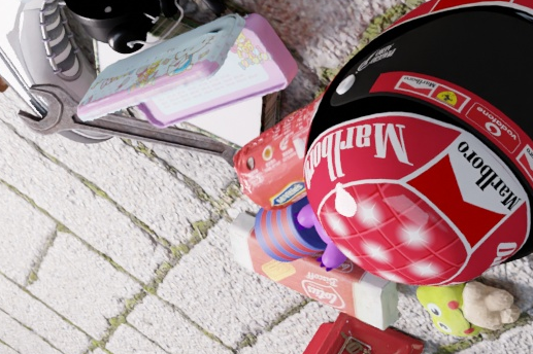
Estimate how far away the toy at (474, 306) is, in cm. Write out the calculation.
Edge pixels: (423, 308), (515, 300)
True size ≈ 10.2 cm
Size in the image = √((515 − 423)² + (308 − 300)²) = 92 px
Focal length ≈ 950 px
Depth = focal length × true size ÷ size in the image = 950 × 10.2 ÷ 92 = 105.3 cm
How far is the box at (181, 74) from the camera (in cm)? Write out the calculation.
Edge pixels: (77, 116), (288, 49)
True size ≈ 20.7 cm
Size in the image = √((288 − 77)² + (116 − 49)²) = 221 px
Depth = focal length × true size ÷ size in the image = 950 × 20.7 ÷ 221 = 89.0 cm
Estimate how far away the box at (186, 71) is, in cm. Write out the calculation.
Edge pixels: (77, 114), (297, 65)
True size ≈ 23.1 cm
Size in the image = √((297 − 77)² + (114 − 65)²) = 225 px
Depth = focal length × true size ÷ size in the image = 950 × 23.1 ÷ 225 = 97.5 cm
